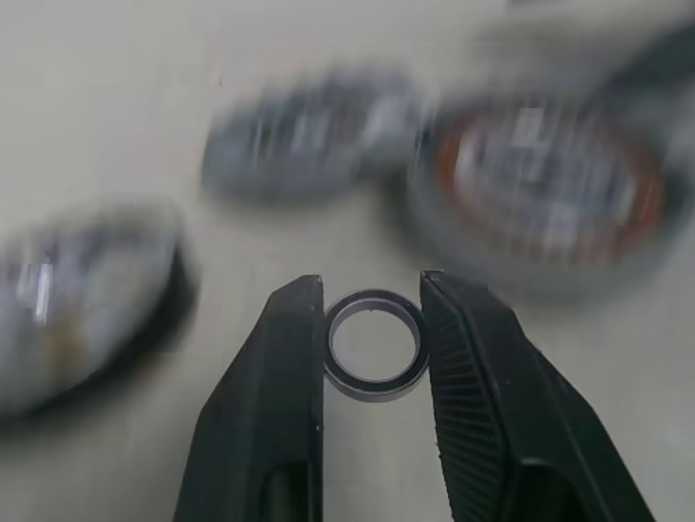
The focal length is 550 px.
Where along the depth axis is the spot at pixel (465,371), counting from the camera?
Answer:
7.3cm.
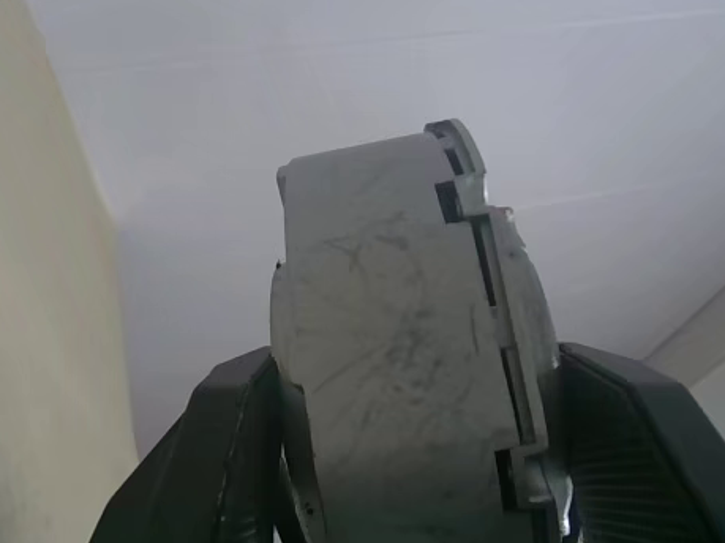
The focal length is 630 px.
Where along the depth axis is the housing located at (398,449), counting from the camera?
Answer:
8.0cm.
